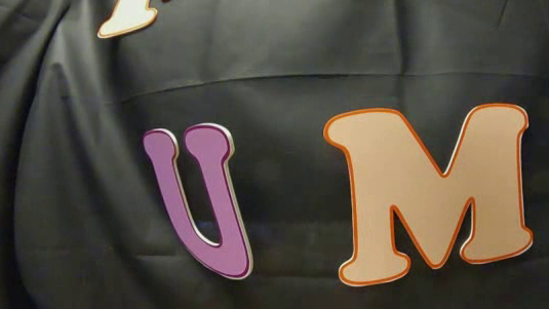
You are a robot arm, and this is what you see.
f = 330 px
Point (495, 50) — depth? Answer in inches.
roughly 17.0 in
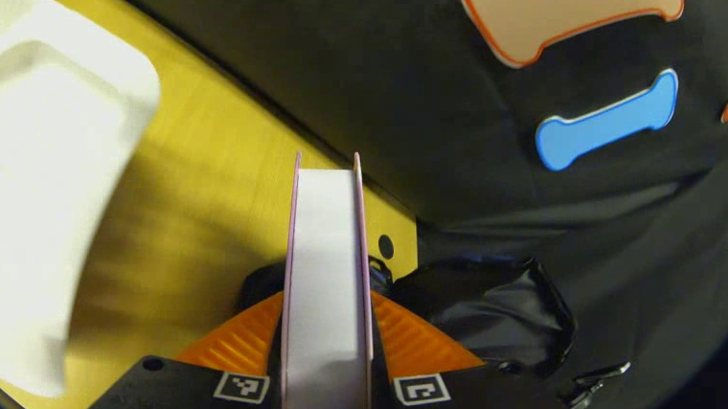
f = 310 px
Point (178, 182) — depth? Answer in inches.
roughly 11.4 in
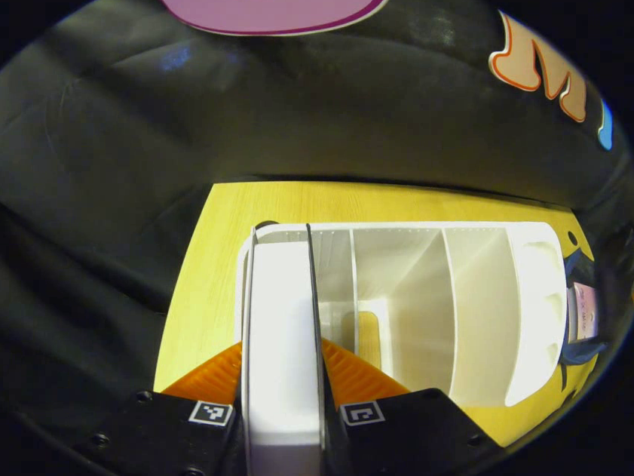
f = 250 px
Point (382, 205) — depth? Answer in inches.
roughly 17.5 in
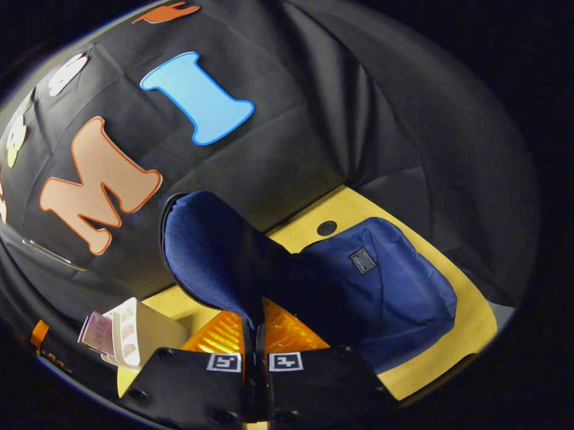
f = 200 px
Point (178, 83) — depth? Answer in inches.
roughly 10.7 in
